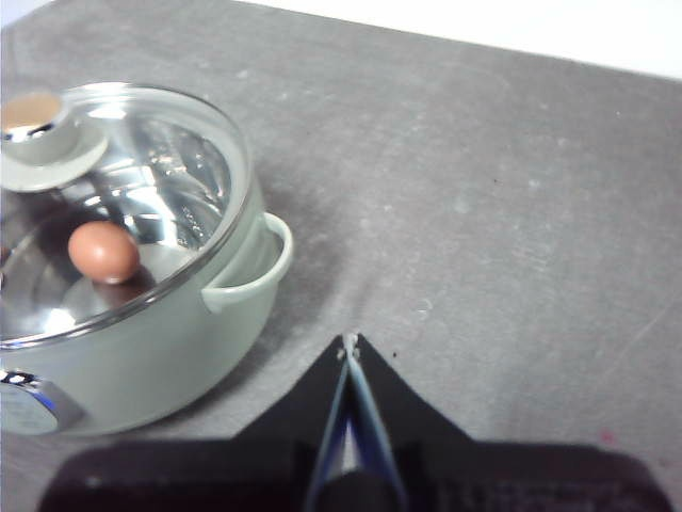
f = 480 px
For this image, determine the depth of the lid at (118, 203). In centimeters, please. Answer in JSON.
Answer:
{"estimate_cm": 41.8}
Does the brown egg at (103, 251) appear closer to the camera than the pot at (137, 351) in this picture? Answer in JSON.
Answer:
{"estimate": false}
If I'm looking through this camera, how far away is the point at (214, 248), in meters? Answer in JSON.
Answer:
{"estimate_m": 0.283}
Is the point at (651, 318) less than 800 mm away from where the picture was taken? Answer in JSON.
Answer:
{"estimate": true}
